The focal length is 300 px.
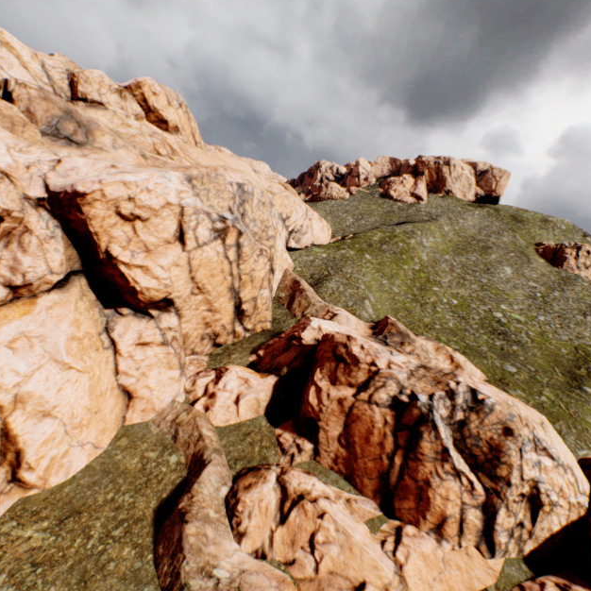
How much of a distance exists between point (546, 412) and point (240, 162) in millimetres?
46558

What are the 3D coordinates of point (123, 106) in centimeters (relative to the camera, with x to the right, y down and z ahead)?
(-2093, -2297, 3658)

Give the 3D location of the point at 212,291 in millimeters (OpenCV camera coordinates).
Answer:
(-6920, -359, 25204)

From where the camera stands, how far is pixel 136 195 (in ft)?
65.0

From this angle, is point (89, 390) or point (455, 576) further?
point (89, 390)

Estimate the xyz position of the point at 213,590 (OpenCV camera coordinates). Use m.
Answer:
(-3.20, 11.52, 11.74)

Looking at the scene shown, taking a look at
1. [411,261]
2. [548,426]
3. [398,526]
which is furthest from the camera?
[411,261]

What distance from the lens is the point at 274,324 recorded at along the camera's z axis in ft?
109

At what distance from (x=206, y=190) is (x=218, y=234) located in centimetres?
403

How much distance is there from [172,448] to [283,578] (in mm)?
9115

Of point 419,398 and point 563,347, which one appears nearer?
point 419,398

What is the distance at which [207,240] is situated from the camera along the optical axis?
2347cm

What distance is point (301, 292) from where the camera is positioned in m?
36.0

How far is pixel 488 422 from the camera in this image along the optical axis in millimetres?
17618

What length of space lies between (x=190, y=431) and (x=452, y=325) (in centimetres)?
3498

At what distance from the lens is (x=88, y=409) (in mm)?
17289

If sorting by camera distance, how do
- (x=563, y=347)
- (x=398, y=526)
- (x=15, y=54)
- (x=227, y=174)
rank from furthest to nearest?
(x=563, y=347), (x=15, y=54), (x=227, y=174), (x=398, y=526)

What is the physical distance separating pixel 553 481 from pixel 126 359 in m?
26.3

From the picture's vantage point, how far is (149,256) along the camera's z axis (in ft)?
68.7

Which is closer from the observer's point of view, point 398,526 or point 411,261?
point 398,526

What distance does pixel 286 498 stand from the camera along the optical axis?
15388 mm

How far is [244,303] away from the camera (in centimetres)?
2851

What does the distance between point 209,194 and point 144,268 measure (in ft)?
27.6
